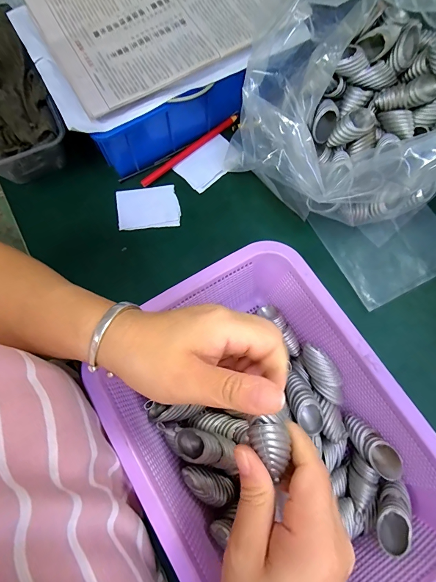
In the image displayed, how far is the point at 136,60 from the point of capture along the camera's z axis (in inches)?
13.91

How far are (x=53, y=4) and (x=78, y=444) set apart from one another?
458 mm

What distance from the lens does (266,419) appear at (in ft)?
0.625

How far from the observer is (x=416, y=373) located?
0.361 metres

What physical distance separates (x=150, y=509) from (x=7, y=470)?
0.121m

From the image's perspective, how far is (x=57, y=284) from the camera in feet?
0.716

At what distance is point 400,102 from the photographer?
0.314 m

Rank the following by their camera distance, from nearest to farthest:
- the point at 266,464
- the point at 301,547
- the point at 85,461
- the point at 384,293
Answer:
the point at 301,547
the point at 266,464
the point at 85,461
the point at 384,293

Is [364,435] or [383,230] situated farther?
[383,230]

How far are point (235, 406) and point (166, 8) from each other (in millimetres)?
434

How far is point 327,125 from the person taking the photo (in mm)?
330

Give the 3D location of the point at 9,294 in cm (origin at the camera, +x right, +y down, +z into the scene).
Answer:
(-13.8, 0.2, 21.4)

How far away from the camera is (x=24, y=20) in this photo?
0.375 meters

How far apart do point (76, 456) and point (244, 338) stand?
0.133 metres

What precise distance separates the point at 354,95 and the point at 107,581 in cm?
43.6

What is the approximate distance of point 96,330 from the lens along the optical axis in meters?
0.198

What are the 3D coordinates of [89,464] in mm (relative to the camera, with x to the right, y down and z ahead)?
(-86, 116, 216)

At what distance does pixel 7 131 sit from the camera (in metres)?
0.400

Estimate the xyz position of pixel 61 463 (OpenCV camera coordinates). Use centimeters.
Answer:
(-9.6, 10.5, 19.7)

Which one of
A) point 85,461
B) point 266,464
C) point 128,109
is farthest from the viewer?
point 128,109

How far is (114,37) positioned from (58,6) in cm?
7.1

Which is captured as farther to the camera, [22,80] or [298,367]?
[22,80]

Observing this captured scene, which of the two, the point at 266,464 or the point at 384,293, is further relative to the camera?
the point at 384,293
